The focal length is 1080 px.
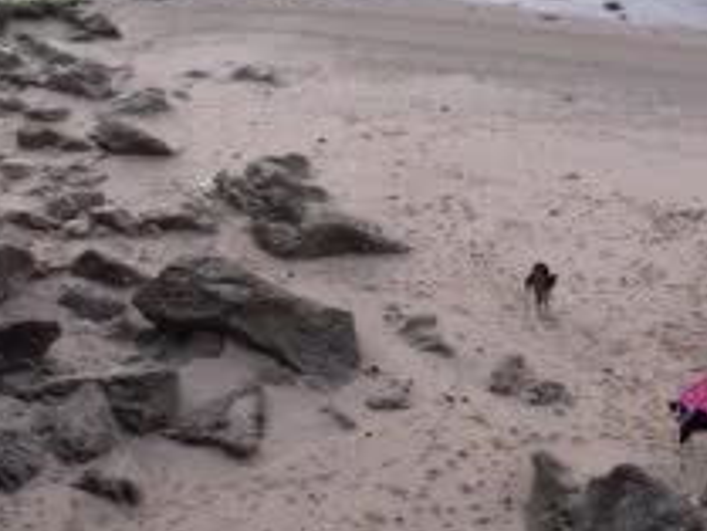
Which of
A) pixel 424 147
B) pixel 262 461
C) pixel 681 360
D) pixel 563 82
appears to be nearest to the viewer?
pixel 262 461

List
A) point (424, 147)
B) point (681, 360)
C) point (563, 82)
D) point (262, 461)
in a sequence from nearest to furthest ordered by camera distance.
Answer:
point (262, 461) < point (681, 360) < point (424, 147) < point (563, 82)

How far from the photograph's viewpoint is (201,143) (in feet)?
69.0

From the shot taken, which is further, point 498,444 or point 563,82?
point 563,82

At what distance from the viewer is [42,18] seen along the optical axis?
2727cm

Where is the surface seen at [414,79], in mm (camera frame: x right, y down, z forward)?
(1456, -4384, 25050)

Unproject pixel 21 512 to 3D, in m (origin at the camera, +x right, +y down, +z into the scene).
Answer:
(-3.29, 2.45, 11.11)

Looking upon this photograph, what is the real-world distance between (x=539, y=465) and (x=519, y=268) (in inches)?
217

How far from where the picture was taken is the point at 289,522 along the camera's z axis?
37.3ft

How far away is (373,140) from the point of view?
21.7 meters

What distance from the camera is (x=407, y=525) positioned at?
11.5m

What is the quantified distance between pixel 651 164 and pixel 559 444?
9.81 metres

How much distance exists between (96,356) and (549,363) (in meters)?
6.03

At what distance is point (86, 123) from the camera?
70.7 ft

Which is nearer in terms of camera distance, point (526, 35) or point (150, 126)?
point (150, 126)

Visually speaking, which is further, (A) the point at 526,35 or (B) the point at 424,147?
(A) the point at 526,35

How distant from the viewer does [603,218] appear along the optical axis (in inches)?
743

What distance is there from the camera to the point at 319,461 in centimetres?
1236

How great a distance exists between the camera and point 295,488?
11889 mm

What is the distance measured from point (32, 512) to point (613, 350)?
26.6 feet

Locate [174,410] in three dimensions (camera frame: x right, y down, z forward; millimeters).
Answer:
(-2075, 1685, 12836)

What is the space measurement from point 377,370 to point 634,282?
5.05 meters

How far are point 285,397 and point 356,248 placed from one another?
4318 mm
